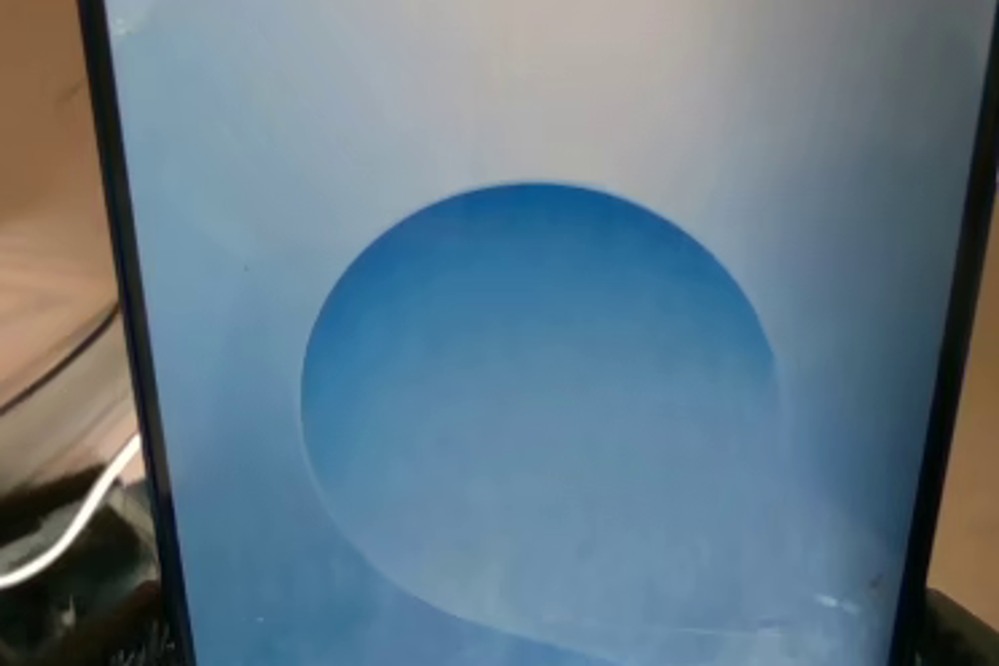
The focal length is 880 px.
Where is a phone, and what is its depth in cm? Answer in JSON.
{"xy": [551, 100], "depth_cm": 7.2}
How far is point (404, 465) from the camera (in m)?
0.081
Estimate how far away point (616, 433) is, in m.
0.080
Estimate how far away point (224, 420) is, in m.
0.080
